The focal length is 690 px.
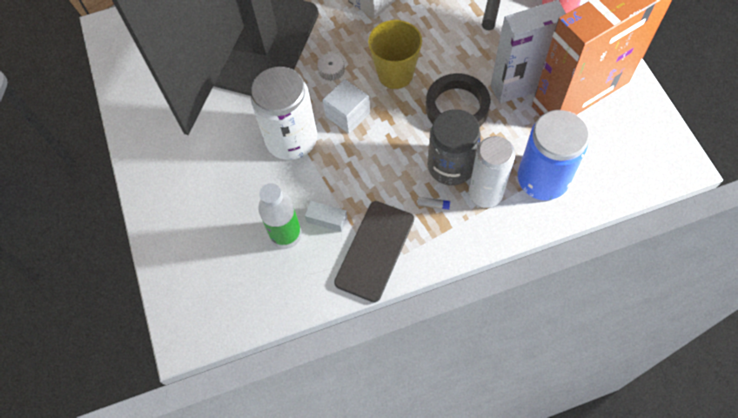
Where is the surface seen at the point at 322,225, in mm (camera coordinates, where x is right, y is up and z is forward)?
(-72, -26, 1068)

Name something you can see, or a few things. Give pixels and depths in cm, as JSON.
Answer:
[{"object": "block", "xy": [346, 106], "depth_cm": 110.2}, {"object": "box", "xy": [524, 50], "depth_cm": 103.8}, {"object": "phone", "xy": [374, 252], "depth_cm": 104.1}, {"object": "bottle", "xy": [278, 217], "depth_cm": 96.4}]

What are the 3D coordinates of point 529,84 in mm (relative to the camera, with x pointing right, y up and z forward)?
(264, 204, 1133)

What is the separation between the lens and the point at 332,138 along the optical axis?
114.0cm

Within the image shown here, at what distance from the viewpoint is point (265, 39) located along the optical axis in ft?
3.87

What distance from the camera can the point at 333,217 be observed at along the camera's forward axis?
41.38 inches

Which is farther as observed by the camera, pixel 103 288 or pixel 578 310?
pixel 103 288

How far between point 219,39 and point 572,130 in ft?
1.80

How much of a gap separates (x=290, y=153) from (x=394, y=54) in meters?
0.26

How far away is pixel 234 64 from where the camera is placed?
3.941 feet

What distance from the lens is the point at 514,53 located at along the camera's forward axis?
1038mm

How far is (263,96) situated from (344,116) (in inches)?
5.84

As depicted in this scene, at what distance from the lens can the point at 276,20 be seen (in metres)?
1.24

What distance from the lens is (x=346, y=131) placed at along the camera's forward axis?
1.14 m

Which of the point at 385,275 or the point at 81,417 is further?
the point at 385,275

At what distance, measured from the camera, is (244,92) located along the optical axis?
117.6 centimetres

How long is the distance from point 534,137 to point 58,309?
1558 millimetres

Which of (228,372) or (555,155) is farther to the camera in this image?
(555,155)
